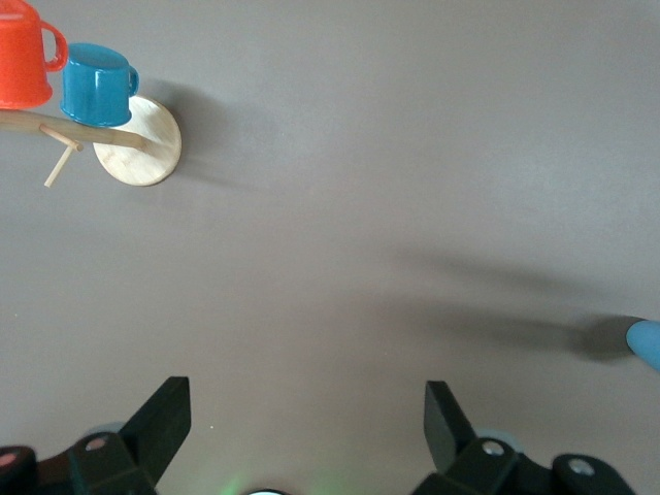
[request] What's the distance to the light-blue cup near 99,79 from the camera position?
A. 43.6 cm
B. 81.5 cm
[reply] A.
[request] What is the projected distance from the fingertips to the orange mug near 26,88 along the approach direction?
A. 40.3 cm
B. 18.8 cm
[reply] B.
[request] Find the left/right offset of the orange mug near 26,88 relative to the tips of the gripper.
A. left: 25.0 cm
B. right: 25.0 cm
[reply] A.
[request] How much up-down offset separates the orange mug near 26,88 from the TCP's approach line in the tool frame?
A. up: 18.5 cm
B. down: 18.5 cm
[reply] A.
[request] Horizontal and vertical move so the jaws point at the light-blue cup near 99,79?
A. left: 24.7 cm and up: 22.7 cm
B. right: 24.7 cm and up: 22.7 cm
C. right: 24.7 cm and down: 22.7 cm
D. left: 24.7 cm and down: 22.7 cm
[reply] A.
